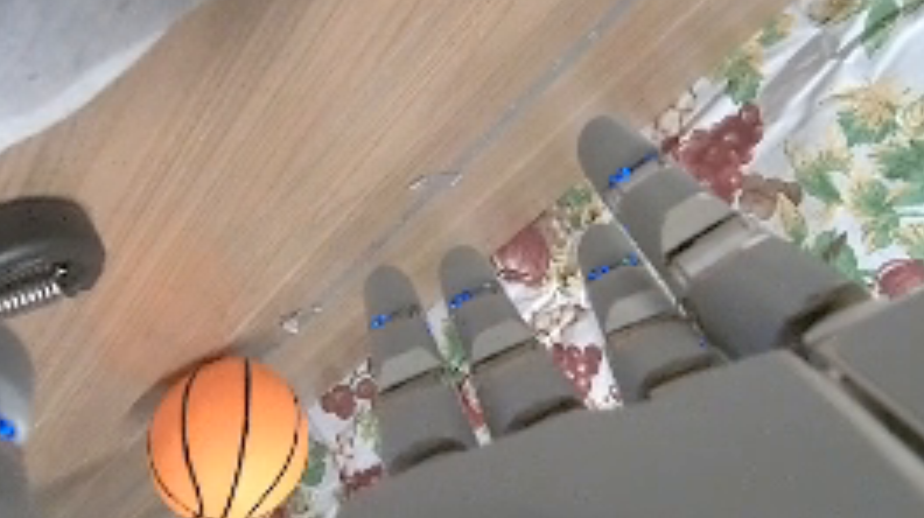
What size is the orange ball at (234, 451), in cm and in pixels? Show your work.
True size ≈ 10.4 cm
Edges: (173, 390), (282, 499)
Apparent size = sqrt((282 - 173)^2 + (499 - 390)^2) = 154 px
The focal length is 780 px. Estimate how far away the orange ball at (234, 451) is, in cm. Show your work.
Depth = focal length * true size / apparent size = 780 * 10.4 / 154 = 52.7 cm
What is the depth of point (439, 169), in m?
0.491
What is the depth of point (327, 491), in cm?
95.8
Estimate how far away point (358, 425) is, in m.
0.919
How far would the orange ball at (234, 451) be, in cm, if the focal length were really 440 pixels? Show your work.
Depth = focal length * true size / apparent size = 440 * 10.4 / 154 = 29.7 cm
